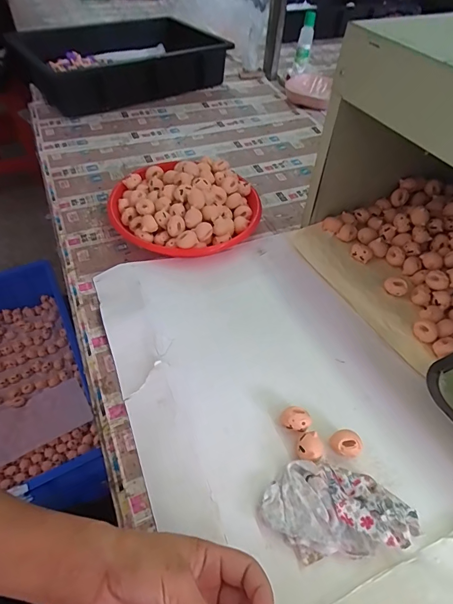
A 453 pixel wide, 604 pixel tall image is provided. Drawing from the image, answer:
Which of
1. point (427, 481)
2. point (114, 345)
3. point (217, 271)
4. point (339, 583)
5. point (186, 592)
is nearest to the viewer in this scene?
point (186, 592)

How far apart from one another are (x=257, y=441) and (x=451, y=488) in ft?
0.637

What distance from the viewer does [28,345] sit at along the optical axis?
1.074 metres

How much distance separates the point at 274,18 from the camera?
2.916 feet

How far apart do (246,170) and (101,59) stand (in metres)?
0.661

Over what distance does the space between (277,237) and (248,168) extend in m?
0.212

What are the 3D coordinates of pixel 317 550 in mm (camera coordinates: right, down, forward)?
(78, 214, 325)

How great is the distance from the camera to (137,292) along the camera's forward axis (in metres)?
0.506

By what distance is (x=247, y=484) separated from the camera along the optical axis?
0.360 m

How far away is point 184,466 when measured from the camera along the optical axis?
1.202 ft

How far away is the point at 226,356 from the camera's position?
455 millimetres

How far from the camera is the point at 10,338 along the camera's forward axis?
3.577ft

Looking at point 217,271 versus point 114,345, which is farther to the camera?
point 217,271

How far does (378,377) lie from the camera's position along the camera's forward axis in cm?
45.4

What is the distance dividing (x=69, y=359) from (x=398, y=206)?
889mm

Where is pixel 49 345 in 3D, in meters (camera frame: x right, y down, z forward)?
(-0.503, 0.123, 1.071)

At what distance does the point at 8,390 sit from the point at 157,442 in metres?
0.783

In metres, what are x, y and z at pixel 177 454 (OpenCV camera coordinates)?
(-0.049, 0.151, 0.374)

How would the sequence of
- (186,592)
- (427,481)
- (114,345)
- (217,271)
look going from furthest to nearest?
(217,271), (114,345), (427,481), (186,592)

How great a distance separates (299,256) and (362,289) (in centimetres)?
10.2

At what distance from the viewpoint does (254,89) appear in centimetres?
98.3

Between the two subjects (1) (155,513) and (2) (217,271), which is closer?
(1) (155,513)

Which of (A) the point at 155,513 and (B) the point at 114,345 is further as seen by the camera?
(B) the point at 114,345
